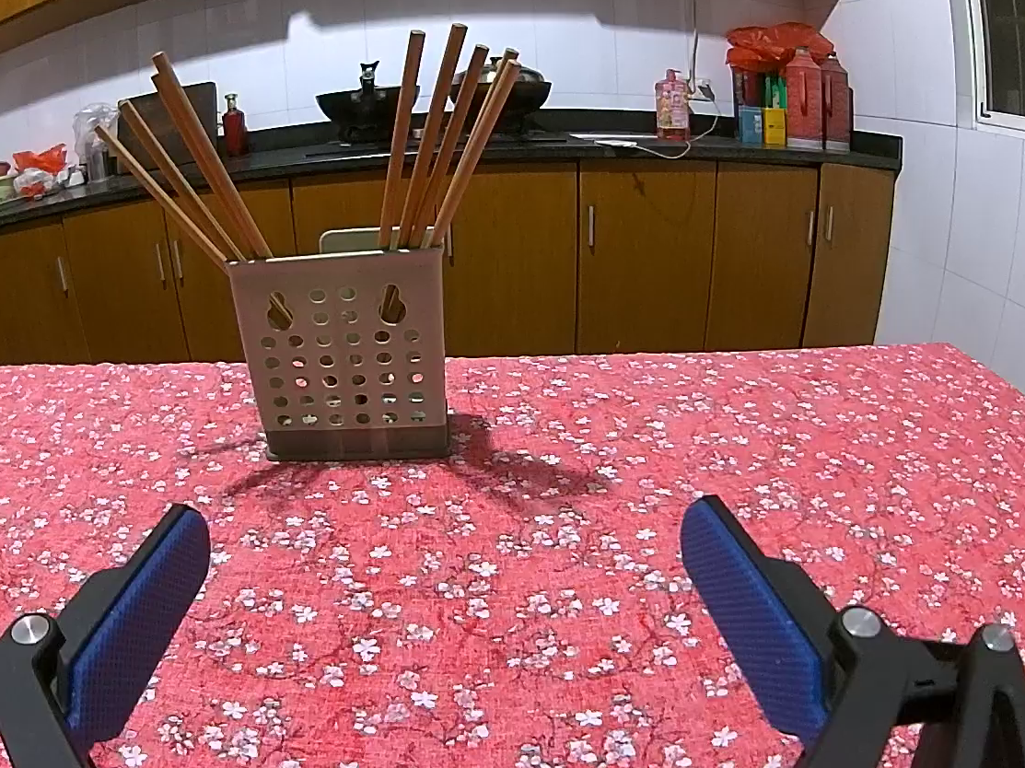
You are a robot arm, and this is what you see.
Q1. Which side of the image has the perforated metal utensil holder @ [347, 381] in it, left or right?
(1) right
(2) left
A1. 2

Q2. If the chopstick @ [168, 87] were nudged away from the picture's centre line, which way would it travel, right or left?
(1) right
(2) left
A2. 2

